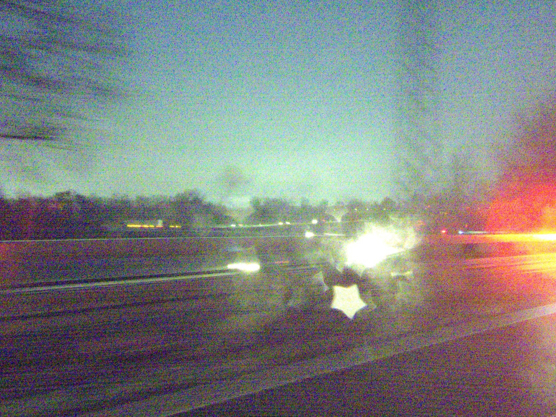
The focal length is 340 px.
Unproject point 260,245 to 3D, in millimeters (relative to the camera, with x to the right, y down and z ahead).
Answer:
(-215, 438, 4232)

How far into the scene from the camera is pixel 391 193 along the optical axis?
20.4 m

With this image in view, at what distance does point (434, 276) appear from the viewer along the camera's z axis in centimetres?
568

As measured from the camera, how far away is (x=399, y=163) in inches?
787

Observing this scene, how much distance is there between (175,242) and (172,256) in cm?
16

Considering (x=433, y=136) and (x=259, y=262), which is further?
(x=433, y=136)

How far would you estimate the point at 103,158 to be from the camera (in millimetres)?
8611

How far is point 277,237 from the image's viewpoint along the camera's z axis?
4344 mm

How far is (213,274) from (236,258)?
17143mm

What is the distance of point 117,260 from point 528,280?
8530mm

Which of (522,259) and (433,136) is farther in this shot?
(433,136)

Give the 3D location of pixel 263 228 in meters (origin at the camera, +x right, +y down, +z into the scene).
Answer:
(-0.17, 0.24, 4.23)

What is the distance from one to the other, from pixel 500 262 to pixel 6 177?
14.0m

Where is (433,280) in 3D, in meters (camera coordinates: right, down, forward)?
(2.75, 1.24, 6.09)

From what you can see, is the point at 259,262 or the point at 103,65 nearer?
the point at 103,65

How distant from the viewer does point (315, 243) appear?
184 inches

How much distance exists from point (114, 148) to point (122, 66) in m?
8.22

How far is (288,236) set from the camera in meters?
4.46

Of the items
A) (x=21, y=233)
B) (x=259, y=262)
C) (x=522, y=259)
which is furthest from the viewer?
(x=522, y=259)

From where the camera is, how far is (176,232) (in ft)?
12.2

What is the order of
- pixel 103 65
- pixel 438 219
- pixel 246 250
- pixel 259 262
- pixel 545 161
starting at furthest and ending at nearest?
pixel 545 161 → pixel 438 219 → pixel 259 262 → pixel 246 250 → pixel 103 65

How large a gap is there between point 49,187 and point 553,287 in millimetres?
14850

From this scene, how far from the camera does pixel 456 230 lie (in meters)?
6.37
